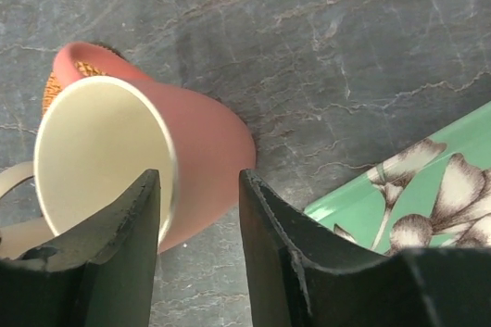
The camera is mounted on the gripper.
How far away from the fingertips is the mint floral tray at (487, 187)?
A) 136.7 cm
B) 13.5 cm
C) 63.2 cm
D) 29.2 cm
B) 13.5 cm
